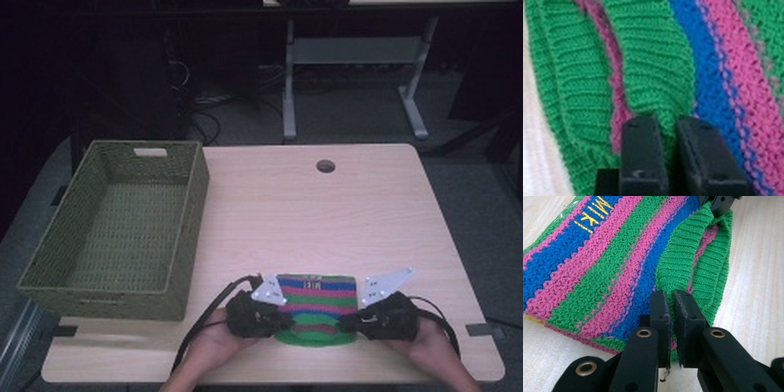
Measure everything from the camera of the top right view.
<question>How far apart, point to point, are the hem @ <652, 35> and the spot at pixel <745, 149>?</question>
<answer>0.04m</answer>
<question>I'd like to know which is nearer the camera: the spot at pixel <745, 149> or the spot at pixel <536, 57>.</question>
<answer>the spot at pixel <745, 149></answer>
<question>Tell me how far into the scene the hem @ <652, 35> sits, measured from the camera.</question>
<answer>0.12m</answer>
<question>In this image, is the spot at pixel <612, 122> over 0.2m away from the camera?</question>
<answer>no</answer>
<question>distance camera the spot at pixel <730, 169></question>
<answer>0.08m</answer>
